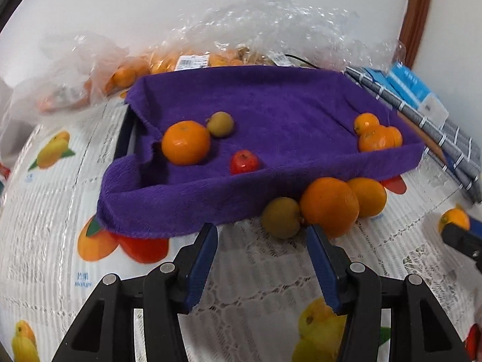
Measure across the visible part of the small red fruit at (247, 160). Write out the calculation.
Physical span ≈ 2.2 cm
Edges: (230, 163), (258, 159)
Span in pixels = √((258 - 230)² + (163 - 159)²) = 28 px
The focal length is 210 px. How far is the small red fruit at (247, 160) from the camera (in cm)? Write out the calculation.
Depth = focal length × physical span / span in pixels = 210 × 2.2 / 28 = 16.5 cm
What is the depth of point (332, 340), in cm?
9.1
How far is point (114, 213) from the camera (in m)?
0.106
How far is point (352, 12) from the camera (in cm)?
38.7
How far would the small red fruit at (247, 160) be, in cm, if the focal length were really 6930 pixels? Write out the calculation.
Depth = focal length × physical span / span in pixels = 6930 × 2.2 / 28 = 544.5 cm
